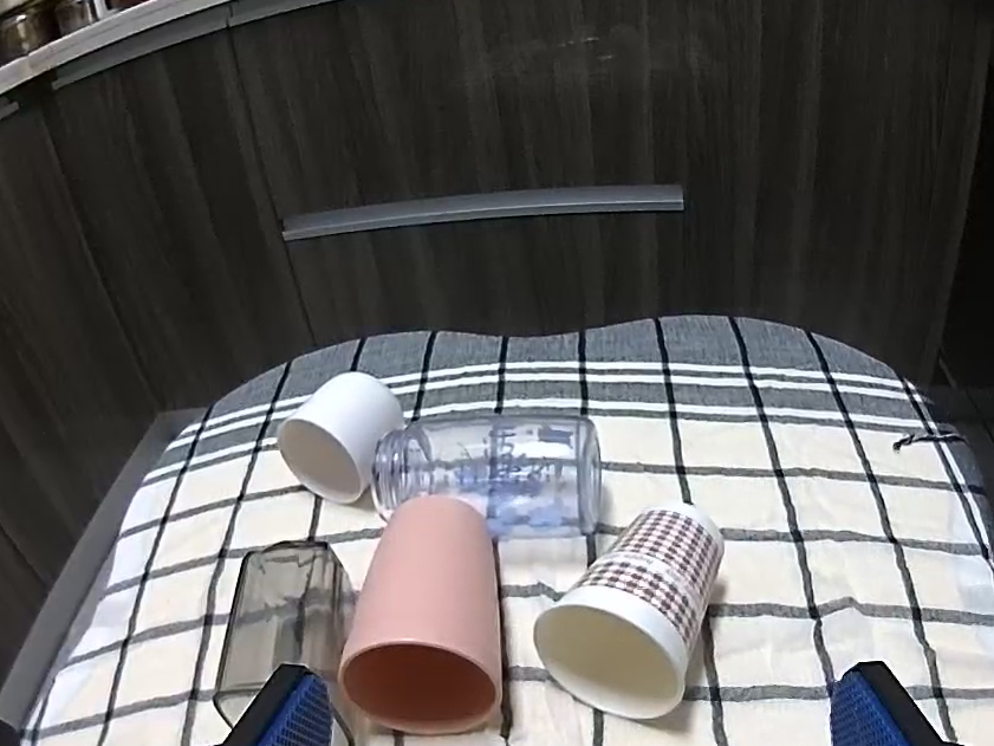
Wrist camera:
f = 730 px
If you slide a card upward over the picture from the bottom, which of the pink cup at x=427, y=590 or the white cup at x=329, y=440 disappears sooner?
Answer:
the pink cup
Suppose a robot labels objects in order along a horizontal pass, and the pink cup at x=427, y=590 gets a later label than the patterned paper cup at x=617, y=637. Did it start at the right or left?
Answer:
right
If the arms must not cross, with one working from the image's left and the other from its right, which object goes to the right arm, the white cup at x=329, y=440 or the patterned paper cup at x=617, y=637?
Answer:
the patterned paper cup
